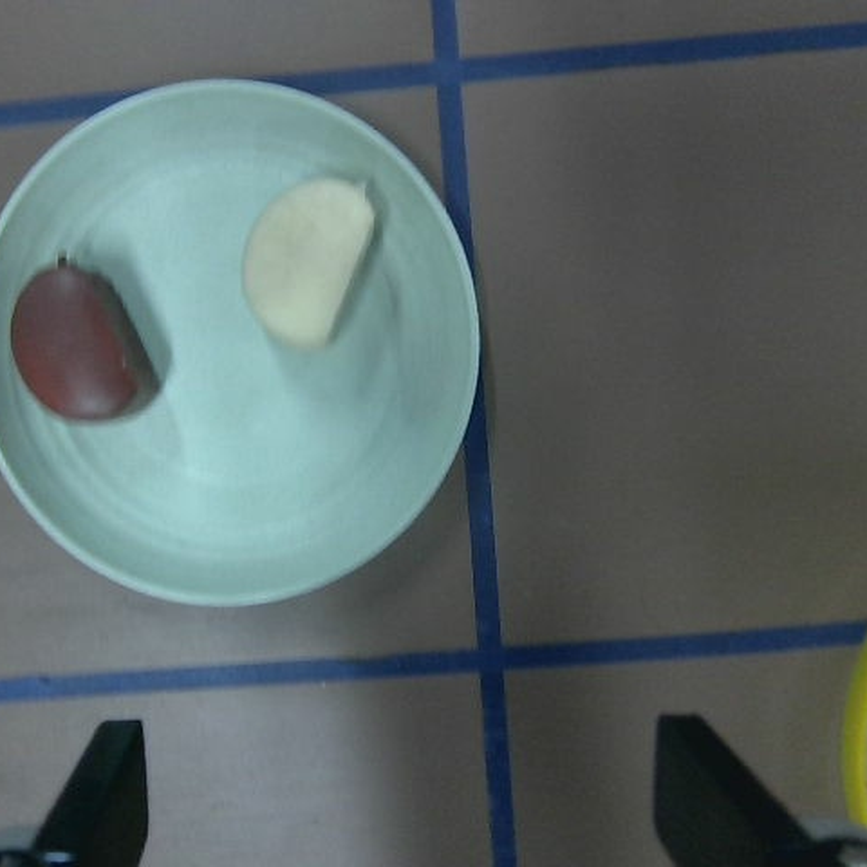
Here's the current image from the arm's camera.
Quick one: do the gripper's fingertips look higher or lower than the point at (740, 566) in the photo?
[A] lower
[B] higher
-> A
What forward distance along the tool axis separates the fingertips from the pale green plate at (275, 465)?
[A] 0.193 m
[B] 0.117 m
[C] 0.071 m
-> A
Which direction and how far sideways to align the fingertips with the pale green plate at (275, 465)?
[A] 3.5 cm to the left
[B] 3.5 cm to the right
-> A
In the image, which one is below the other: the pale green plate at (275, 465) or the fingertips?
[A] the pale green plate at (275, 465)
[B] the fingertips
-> B
